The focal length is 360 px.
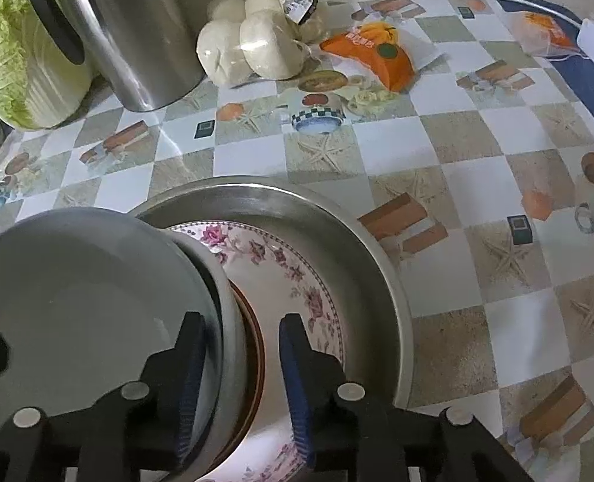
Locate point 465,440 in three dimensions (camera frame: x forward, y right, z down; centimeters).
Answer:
(6.4, 3.8, 4.3)

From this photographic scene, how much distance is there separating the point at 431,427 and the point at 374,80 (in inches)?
13.79

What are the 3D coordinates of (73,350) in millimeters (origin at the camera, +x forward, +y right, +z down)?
(131, -96, 50)

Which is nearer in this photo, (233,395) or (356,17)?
(233,395)

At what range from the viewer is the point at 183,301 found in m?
0.134

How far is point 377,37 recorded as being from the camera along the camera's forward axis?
322mm

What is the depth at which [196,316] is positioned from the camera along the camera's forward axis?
0.371ft

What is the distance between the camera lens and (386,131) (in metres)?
0.315

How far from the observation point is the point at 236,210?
0.801ft

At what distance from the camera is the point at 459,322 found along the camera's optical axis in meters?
0.231

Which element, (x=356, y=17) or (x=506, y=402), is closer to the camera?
(x=506, y=402)

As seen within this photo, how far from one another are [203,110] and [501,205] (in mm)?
310

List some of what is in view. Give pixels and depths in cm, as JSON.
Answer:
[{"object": "basin", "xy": [378, 271], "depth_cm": 19.5}, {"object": "plate", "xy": [290, 283], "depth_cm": 21.5}, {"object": "bowl", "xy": [67, 301], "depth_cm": 13.3}]

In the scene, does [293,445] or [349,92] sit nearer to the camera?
[293,445]

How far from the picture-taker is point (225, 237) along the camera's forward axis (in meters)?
0.228

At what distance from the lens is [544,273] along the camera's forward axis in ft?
0.765

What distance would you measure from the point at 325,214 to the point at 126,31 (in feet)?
0.952

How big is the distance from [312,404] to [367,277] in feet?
0.430
